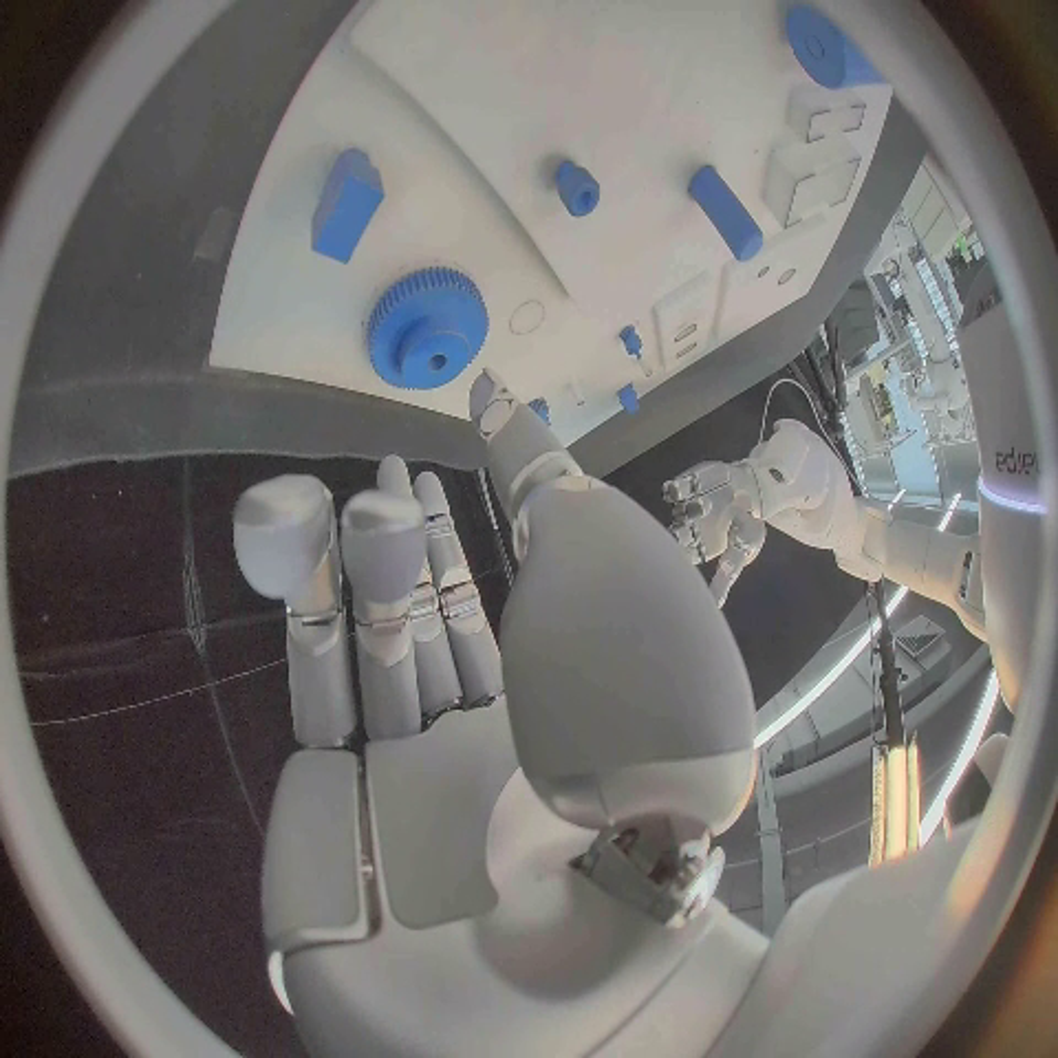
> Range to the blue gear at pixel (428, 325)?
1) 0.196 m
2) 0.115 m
2
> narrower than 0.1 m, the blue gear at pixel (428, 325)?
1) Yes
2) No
1
